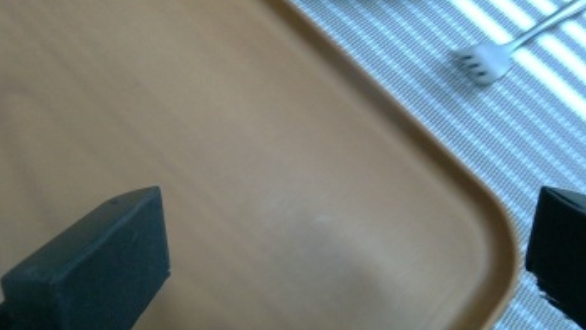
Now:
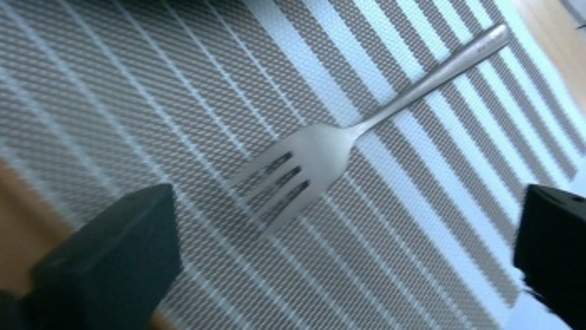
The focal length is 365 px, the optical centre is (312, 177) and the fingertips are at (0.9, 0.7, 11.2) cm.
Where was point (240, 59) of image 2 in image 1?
[430, 10]
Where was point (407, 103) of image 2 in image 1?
[546, 28]
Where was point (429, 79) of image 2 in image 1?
[561, 13]
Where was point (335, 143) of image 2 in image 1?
[498, 54]
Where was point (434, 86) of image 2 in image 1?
[566, 16]
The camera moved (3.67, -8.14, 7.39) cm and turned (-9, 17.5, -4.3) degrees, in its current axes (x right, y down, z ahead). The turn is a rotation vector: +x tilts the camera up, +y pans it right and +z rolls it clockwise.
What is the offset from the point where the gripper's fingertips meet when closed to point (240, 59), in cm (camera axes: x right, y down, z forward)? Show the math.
Same point in image 1: (430, 10)
Lens distortion: small
Without the rotation = (430, 10) rotated by (9, -17.5, 4.3) degrees = (334, -48)
Disparity in y = -48 - 59 = -107 px
Pixels from centre = -48 - 177 = -225 px
Depth = (focal length × move down - pixels from centre × move ahead) / disparity = (365 × (-8.14) - (-225) × 7.39) / (-107) = (-2971.1 - (-1662.75)) / (-107) = -1308.35 / (-107) = 12.2 cm
Right of the camera = (x - centre x) × depth / focal length = (240 - 312) × 12.2 / 365 = -2.4 cm
Down from the camera = (y - centre y) × depth / focal length = (59 - 177) × 12.2 / 365 = -3.9 cm
From the fingertips = (right, down, depth) - fingertips = (-2.4, -3.9, 12.2) - (0.9, 0.7, 11.2) = (-3.3, -4.6, 1.0) cm
If I closed now, would that point be between the fingertips? no
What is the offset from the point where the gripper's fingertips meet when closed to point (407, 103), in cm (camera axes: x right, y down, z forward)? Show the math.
Same point in image 1: (546, 28)
Lens distortion: small
Without the rotation = (546, 28) rotated by (9, -17.5, 4.3) degrees = (432, -4)
Disparity in y = -4 - 103 = -107 px
Pixels from centre = -4 - 177 = -181 px
Depth = (focal length × move down - pixels from centre × move ahead) / disparity = (365 × (-8.14) - (-181) × 7.39) / (-107) = (-2971.1 - (-1337.59)) / (-107) = -1633.51 / (-107) = 15.3 cm
Right of the camera = (x - centre x) × depth / focal length = (407 - 312) × 15.3 / 365 = 4.0 cm
Down from the camera = (y - centre y) × depth / focal length = (103 - 177) × 15.3 / 365 = -3.1 cm
From the fingertips = (right, down, depth) - fingertips = (4.0, -3.1, 15.3) - (0.9, 0.7, 11.2) = (3.1, -3.8, 4.1) cm
If I closed now, would that point be between the fingertips? no
